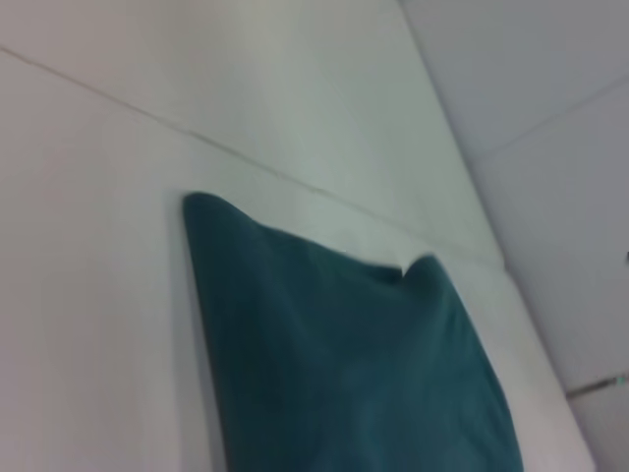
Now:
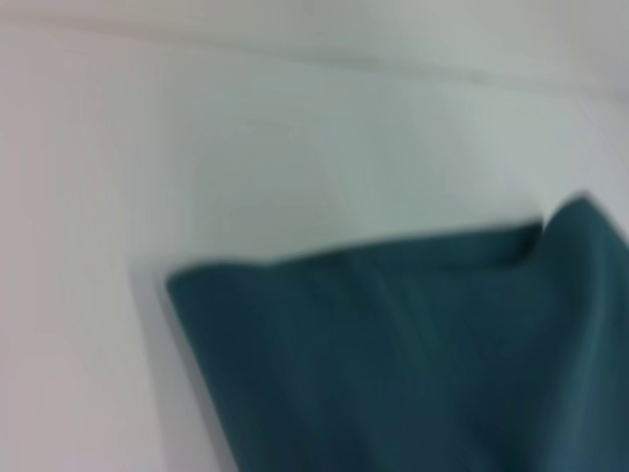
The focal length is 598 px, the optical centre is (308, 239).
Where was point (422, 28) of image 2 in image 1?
[283, 132]
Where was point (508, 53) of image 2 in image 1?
[347, 174]
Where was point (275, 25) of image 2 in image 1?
[159, 90]
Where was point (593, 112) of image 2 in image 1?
[402, 240]
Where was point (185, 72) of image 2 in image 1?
[65, 107]
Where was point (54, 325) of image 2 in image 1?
out of view
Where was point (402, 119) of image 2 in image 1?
[253, 204]
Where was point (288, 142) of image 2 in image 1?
[149, 197]
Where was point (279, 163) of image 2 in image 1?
[137, 215]
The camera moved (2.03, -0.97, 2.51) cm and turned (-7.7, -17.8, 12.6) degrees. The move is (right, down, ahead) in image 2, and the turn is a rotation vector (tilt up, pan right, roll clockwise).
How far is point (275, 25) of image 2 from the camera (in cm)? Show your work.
In image 1: (159, 90)
Lens distortion: small
Corrected for the turn = (159, 90) rotated by (7.7, 17.8, -12.6) degrees = (307, 25)
Disparity in x = 307 - 275 = 32 px
Pixels from centre = 307 - 308 = -1 px
Depth = (focal length * move right - pixels from centre * move ahead) / disparity = (598 * 2.03 - (-1) * 2.51) / 32 = (1213.94 - (-2.51)) / 32 = 1216.45 / 32 = 38.0 cm
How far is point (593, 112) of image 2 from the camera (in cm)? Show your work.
In image 1: (402, 240)
Lens distortion: small
Corrected for the turn = (402, 240) rotated by (7.7, 17.8, -12.6) degrees = (598, 110)
Disparity in x = 598 - 593 = 5 px, too small to triangulate
Estimated depth ≈ 51.7 cm
